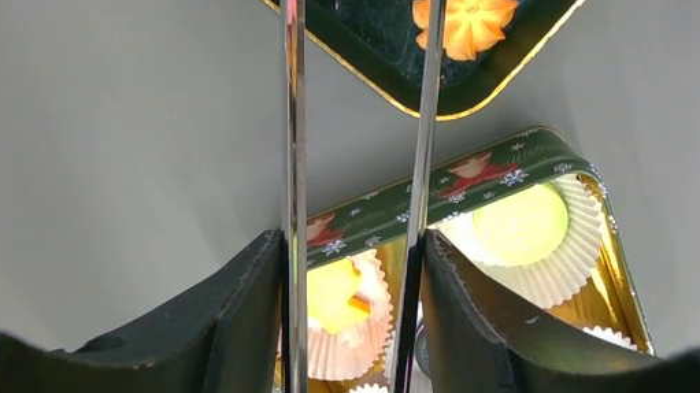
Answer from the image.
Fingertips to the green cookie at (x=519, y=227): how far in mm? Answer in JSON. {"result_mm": 135}
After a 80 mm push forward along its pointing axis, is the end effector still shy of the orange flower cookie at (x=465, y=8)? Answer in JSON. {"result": true}
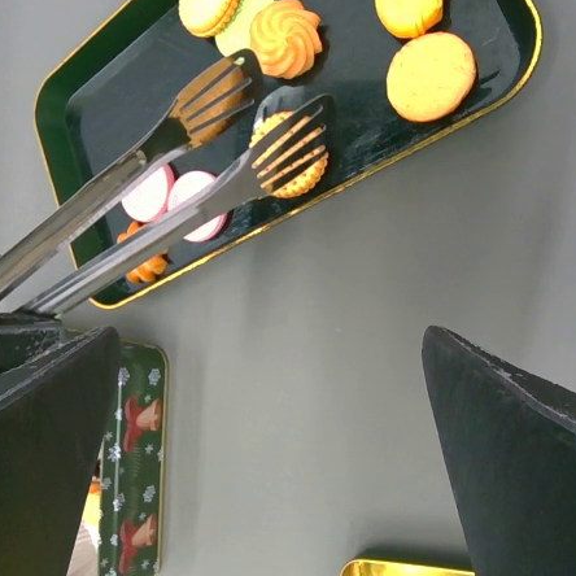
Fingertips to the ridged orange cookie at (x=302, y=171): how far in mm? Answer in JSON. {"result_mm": 136}
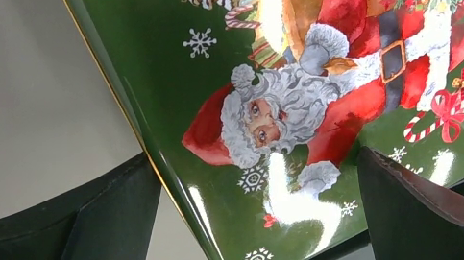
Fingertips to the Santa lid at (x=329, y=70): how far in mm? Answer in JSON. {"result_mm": 48}
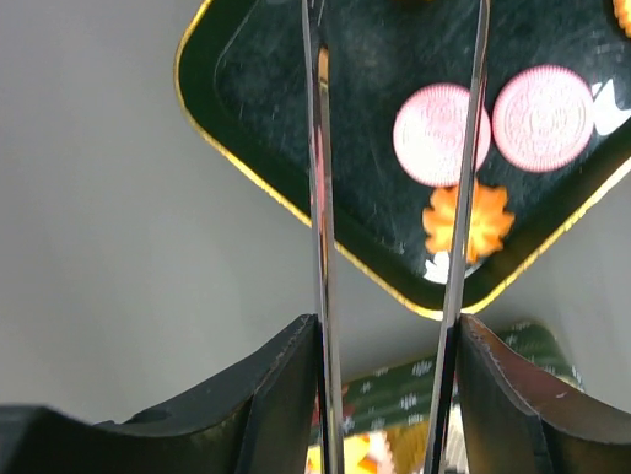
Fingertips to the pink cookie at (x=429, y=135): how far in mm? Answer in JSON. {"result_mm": 108}
